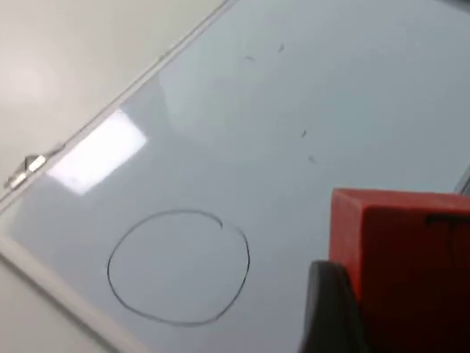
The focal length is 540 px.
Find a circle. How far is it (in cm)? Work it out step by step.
Pixel: (177, 268)
Opposite edges: (114, 246), (243, 285)
Size in pixels = √((243 − 114)² + (285 − 246)²) = 135 px
Real size ≈ 13.3 cm
Distance = focal length × real size / size in pixels = 540 × 13.3 / 135 = 53.2 cm
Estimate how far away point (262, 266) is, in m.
0.512
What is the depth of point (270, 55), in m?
0.672
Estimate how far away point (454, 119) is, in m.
0.601
